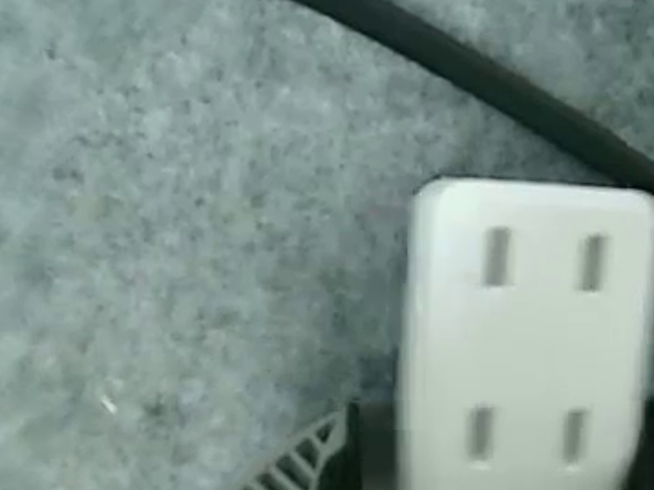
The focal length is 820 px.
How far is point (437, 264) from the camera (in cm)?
9.9
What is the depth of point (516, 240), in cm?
9.9
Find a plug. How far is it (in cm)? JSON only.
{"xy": [530, 275], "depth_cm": 9.9}
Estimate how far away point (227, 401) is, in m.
0.117
